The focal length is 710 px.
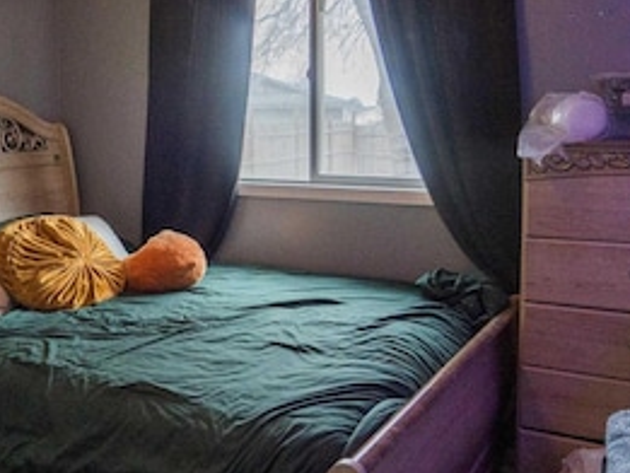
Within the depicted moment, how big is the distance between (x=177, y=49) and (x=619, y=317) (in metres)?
2.18

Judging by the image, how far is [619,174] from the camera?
241 centimetres

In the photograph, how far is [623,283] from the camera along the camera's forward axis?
2.43 metres

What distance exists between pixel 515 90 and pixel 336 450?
176 centimetres

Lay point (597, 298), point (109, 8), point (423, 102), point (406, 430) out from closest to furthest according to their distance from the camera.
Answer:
point (406, 430)
point (597, 298)
point (423, 102)
point (109, 8)

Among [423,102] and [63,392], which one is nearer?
[63,392]

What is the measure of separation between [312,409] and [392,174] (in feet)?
5.50

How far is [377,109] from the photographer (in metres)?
3.26

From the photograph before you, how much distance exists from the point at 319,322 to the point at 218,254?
119cm

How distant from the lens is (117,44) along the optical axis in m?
3.58

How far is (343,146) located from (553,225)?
3.68ft

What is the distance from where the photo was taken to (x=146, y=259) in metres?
2.86

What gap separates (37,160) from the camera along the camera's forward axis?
350 centimetres

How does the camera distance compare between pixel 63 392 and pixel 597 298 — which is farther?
pixel 597 298

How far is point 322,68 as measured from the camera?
3.33 metres

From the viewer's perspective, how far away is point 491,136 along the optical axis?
2.93m

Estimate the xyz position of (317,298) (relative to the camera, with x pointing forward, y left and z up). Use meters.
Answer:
(2.78, 0.01, -0.22)

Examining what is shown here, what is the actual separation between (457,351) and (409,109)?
1062 millimetres

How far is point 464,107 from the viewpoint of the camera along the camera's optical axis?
2.95m

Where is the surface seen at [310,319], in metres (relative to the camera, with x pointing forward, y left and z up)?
(2.54, 0.04, -0.28)

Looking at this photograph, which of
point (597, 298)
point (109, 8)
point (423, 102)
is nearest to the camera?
point (597, 298)

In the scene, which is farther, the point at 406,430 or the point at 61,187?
the point at 61,187

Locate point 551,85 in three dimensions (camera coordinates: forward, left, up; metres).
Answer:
(2.89, -0.87, 0.59)
